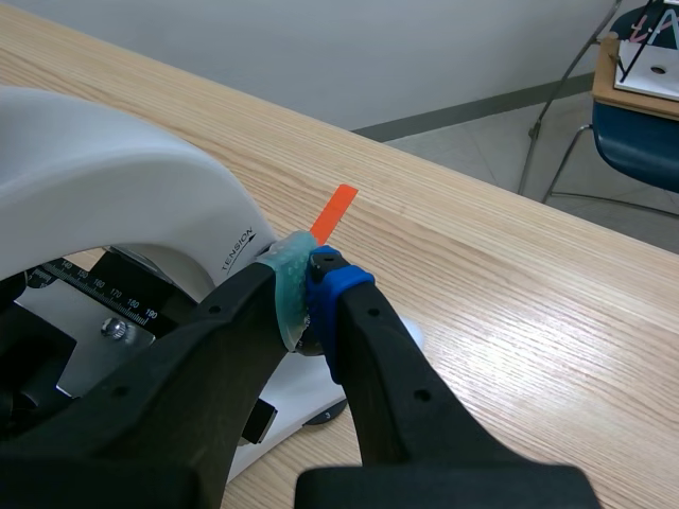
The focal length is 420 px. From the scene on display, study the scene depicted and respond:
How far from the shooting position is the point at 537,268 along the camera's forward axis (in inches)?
14.61

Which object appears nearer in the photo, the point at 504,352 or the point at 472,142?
the point at 504,352

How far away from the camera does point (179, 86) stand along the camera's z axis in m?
0.51

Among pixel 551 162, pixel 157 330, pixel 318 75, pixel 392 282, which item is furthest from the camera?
pixel 551 162

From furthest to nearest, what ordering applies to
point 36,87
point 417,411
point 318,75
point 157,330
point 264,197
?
point 318,75 → point 36,87 → point 264,197 → point 157,330 → point 417,411

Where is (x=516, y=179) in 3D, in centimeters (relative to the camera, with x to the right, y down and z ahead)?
(53.4, -22.8, 130.1)

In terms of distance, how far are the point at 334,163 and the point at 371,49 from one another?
0.77 meters

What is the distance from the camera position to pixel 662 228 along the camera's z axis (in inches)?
46.82

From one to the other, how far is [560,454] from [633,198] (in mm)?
1230

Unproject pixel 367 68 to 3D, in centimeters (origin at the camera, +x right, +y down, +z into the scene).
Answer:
(5.7, -49.6, 111.6)

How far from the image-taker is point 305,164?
0.44 metres

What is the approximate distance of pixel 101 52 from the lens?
547 millimetres

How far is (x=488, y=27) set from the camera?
43.44 inches

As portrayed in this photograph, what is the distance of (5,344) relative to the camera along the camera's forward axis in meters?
0.17

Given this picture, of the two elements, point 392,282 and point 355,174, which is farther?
point 355,174

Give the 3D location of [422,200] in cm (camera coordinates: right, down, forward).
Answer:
(7.5, -5.1, 41.1)

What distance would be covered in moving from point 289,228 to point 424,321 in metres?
0.16

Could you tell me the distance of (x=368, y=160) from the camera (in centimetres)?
43.8

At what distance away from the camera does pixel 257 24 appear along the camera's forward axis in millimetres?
914

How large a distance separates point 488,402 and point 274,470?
17.2 cm

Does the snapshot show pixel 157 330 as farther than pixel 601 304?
No

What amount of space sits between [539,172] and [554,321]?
3.614ft

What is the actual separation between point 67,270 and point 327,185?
0.28m
